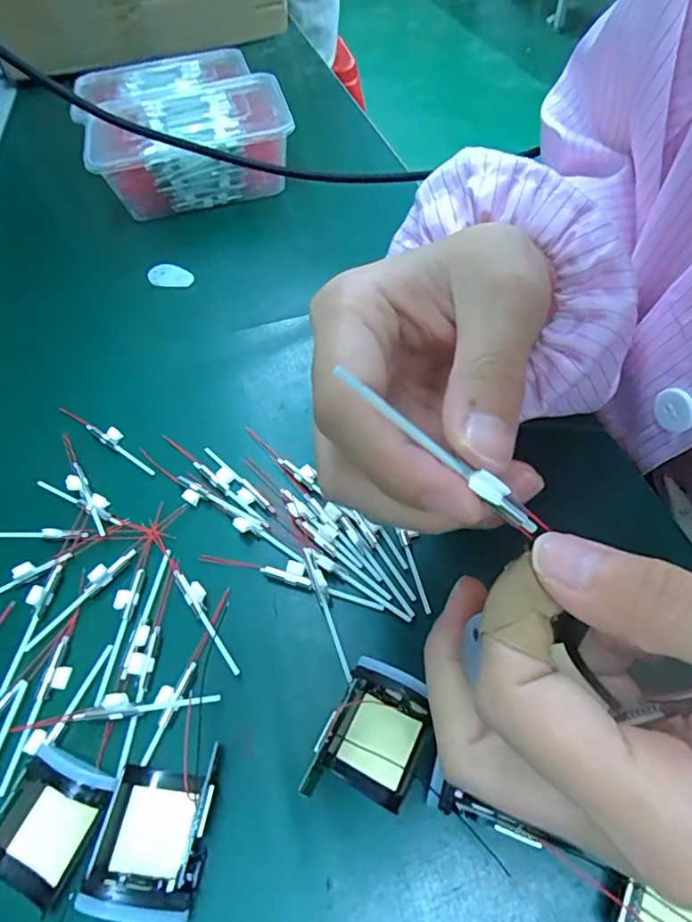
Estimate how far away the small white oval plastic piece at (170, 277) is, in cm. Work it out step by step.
Endpoints: (146, 275), (194, 277)
Physical size: about 3.7 cm
Size in pixels = sqrt((194 - 146)^2 + (277 - 275)^2) = 48 px
Focal length: about 510 px
Depth = focal length * physical size / size in pixels = 510 * 3.7 / 48 = 39.3 cm
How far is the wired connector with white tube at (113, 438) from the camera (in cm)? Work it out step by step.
Endpoints: (60, 408), (155, 475)
Physical size: about 6.8 cm
Size in pixels = sqrt((155 - 60)^2 + (475 - 408)^2) = 116 px
Depth = focal length * physical size / size in pixels = 510 * 6.8 / 116 = 29.9 cm
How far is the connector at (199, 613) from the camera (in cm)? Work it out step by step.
Endpoints: (158, 538), (236, 677)
Physical size: about 7.3 cm
Size in pixels = sqrt((236 - 158)^2 + (677 - 538)^2) = 159 px
Depth = focal length * physical size / size in pixels = 510 * 7.3 / 159 = 23.4 cm
